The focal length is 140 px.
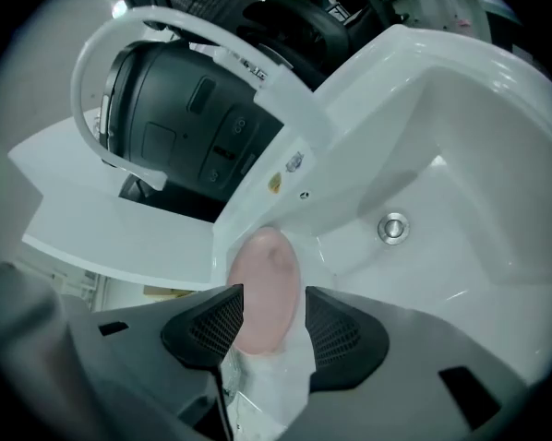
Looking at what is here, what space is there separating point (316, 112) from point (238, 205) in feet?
0.913

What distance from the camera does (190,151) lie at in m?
0.439

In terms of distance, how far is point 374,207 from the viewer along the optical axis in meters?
0.237

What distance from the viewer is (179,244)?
40.5 cm

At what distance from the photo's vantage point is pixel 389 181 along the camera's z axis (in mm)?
201

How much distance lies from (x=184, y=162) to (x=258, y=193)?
39.6 cm

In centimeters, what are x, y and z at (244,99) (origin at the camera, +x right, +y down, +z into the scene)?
(-10.4, -39.7, 36.2)

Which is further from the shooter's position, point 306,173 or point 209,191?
point 209,191

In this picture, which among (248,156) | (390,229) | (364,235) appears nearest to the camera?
(390,229)

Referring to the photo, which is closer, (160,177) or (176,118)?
(160,177)

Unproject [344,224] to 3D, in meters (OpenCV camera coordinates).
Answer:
(0.146, 0.009, 0.280)

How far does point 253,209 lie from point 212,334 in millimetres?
268

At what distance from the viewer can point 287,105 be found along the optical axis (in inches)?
5.27

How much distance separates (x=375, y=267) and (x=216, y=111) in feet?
1.985

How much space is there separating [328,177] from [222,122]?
0.416 meters

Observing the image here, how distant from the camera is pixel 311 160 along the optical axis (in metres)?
0.202

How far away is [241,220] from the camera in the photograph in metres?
0.346

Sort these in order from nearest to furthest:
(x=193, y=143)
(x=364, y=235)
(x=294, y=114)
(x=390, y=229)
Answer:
1. (x=294, y=114)
2. (x=390, y=229)
3. (x=364, y=235)
4. (x=193, y=143)

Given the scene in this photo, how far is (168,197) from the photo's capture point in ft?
2.188

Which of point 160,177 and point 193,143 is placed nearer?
point 160,177

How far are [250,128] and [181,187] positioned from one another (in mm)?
406

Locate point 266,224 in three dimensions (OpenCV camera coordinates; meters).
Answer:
(-0.021, 0.009, 0.305)

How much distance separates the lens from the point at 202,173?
0.526 m
